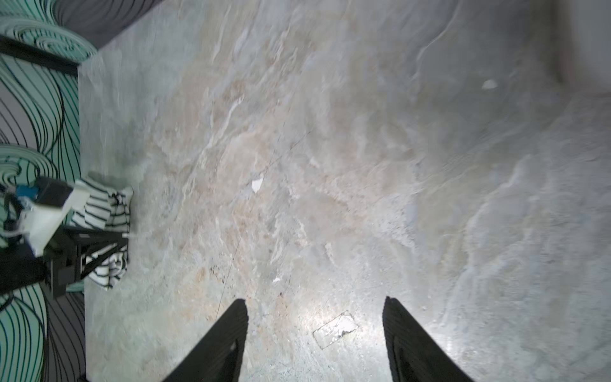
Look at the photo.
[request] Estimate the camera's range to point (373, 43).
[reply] About 8in
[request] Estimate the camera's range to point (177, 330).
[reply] About 13in
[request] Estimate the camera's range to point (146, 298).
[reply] About 15in
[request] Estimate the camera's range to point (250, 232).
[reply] About 11in
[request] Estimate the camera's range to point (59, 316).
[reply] About 20in
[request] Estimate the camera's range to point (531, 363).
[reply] About 6in
